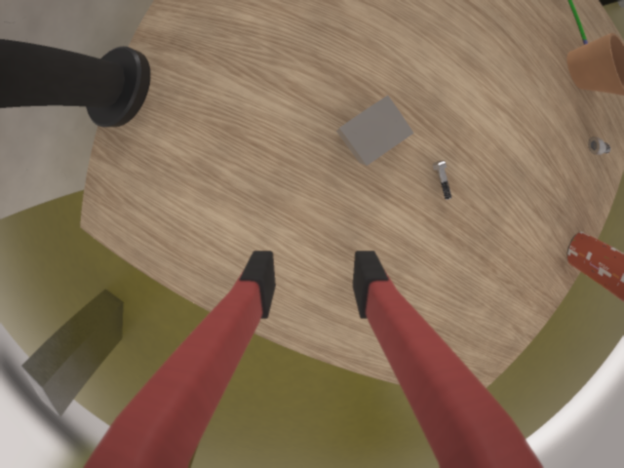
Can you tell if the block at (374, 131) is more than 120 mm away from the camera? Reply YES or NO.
YES
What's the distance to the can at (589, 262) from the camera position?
approx. 188 mm
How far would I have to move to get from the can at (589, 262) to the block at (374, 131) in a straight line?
approx. 338 mm
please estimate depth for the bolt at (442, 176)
approx. 206 mm
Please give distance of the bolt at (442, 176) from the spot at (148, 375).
approx. 2026 mm
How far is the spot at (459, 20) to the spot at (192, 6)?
approx. 268 mm
